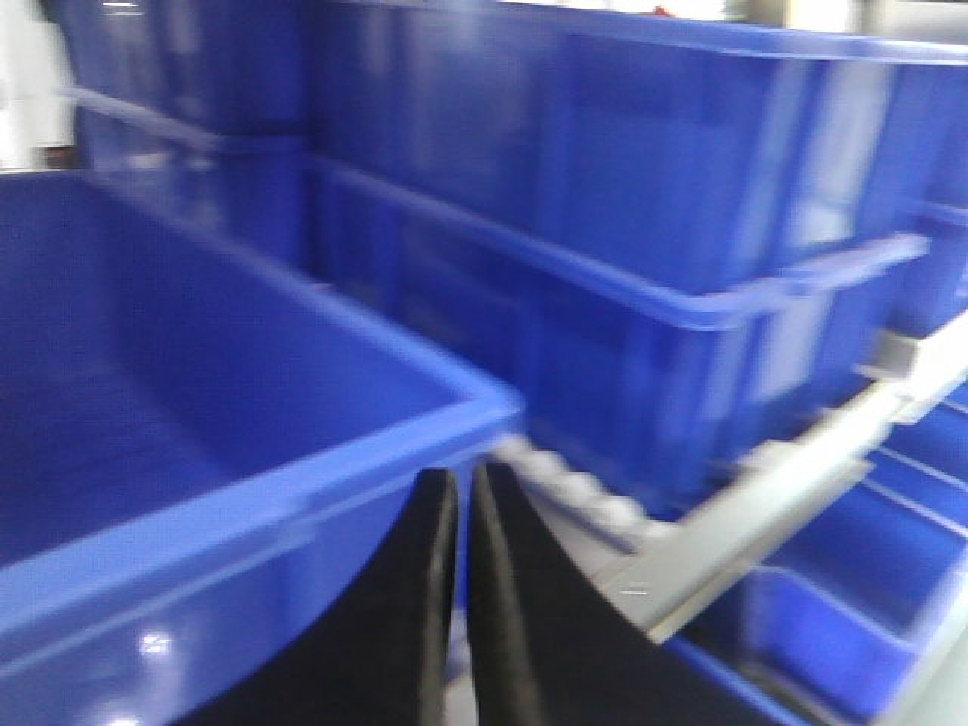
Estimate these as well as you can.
1. Is the fingertip distance to the blue plastic container near 220,430 shorter than 20 cm?
Nope.
2. Is the fingertip distance to the blue box near 654,384 shorter than 52 cm?
Yep.
